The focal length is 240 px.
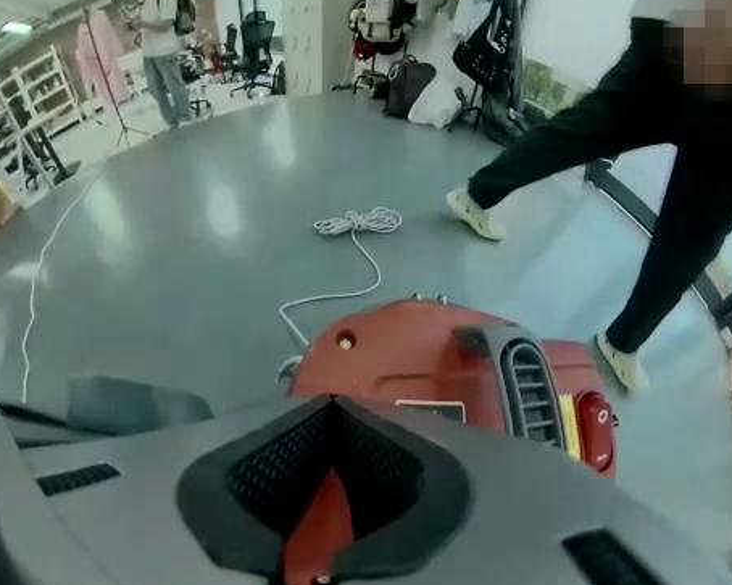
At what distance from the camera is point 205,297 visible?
0.577 m

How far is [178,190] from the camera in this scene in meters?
0.796

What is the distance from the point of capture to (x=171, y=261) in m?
0.613

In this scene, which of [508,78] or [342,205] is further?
[508,78]

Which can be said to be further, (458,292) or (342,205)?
(342,205)

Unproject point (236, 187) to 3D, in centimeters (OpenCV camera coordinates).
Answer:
(-52.1, -42.6, 84.5)

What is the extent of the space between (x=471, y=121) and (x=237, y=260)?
2.075 metres

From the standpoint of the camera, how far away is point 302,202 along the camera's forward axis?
838 millimetres

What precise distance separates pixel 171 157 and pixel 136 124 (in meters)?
2.596

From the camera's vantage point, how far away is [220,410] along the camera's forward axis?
0.448 m

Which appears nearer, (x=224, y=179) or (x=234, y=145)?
(x=224, y=179)

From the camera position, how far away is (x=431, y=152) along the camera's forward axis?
123.1cm

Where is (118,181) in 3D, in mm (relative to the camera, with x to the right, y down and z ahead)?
(-1256, -562, 794)

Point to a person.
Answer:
(665, 132)

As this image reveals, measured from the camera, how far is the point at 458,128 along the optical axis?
5.151 feet

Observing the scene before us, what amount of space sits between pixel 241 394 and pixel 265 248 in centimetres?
42.7

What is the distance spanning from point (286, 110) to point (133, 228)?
1.365 metres

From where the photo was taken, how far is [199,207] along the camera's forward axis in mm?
757
